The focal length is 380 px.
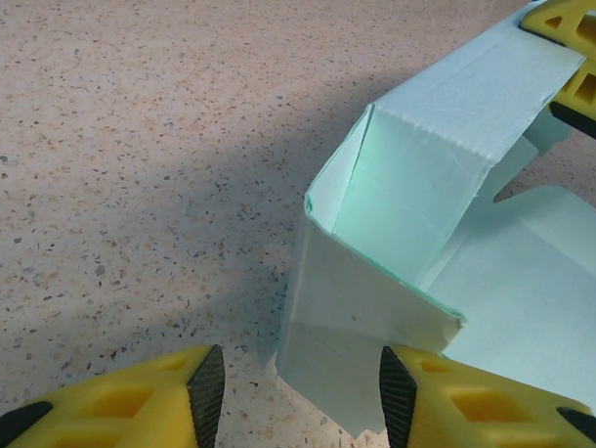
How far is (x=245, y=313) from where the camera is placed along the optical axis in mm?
173

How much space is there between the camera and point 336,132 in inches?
10.48

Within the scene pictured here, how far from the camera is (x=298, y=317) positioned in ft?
0.394

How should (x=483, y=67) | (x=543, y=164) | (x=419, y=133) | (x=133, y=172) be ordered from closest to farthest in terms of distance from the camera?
1. (x=419, y=133)
2. (x=483, y=67)
3. (x=133, y=172)
4. (x=543, y=164)

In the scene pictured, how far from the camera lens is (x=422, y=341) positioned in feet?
0.286

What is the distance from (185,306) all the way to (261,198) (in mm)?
76

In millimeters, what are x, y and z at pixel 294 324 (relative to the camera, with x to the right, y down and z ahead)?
(-1, 33, 124)

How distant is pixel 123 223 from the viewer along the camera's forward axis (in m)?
0.185

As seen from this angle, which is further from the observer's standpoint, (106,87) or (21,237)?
(106,87)

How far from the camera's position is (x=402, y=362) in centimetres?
7.8

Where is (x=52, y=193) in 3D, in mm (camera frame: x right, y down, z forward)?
(-121, -15, 186)

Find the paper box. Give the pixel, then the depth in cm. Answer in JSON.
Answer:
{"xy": [395, 198], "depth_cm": 11.7}

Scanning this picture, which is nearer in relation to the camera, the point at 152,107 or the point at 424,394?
the point at 424,394

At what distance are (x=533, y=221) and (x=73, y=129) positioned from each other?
296mm

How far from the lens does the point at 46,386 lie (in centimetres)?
13.8

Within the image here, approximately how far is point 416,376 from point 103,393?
0.190 ft

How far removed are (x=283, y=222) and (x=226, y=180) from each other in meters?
0.042

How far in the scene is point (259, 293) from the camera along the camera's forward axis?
18.0 centimetres
